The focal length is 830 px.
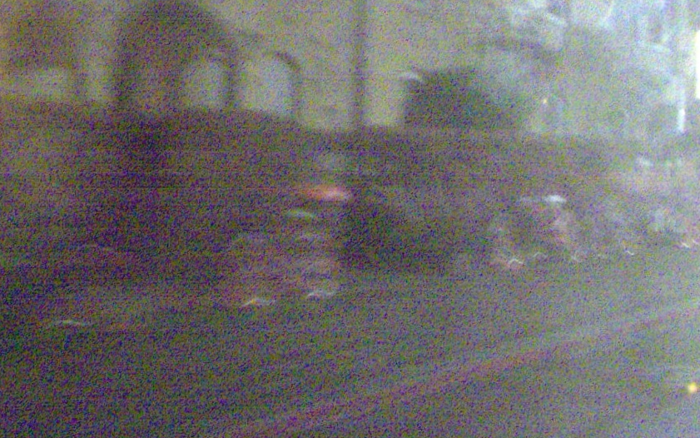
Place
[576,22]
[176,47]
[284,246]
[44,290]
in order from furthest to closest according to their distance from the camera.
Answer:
[576,22] > [176,47] > [284,246] > [44,290]

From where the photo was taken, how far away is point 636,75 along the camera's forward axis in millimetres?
28096

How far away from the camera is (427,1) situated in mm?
21595

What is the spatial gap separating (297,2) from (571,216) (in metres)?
7.18

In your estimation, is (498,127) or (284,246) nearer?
(284,246)

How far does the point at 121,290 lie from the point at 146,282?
0.81 metres

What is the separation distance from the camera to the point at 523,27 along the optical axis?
22212 millimetres

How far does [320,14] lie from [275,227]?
33.1 feet

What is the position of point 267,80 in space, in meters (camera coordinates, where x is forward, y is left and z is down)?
(17.12, 1.73, -2.77)

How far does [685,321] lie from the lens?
30.3 feet

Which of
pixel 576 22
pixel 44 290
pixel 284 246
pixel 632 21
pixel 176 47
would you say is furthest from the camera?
pixel 632 21

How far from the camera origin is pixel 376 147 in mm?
12343

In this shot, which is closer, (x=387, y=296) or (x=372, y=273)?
(x=387, y=296)

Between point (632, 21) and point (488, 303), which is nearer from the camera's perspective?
point (488, 303)

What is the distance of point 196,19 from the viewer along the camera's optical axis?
1444 cm

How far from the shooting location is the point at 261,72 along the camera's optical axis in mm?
13899

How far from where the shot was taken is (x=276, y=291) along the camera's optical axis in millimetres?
8707

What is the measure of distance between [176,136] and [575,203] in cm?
831

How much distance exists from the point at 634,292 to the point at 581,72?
59.8 ft

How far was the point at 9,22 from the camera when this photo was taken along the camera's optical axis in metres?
11.8

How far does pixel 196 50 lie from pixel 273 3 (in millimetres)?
2943

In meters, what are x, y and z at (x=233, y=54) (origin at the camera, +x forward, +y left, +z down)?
(13.63, 1.95, -2.65)

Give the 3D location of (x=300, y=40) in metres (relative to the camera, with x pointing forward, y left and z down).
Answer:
(17.55, 1.05, -3.66)
